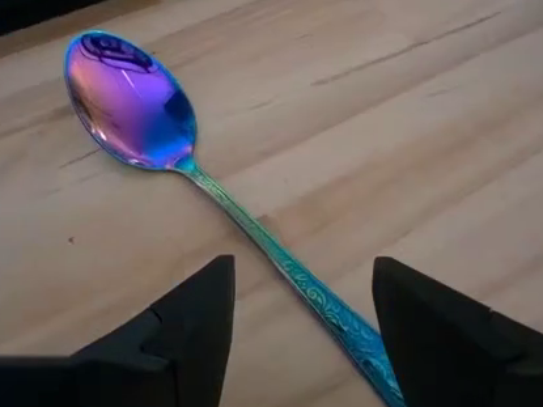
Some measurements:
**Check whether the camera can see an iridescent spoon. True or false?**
true

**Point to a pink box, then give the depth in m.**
not in view

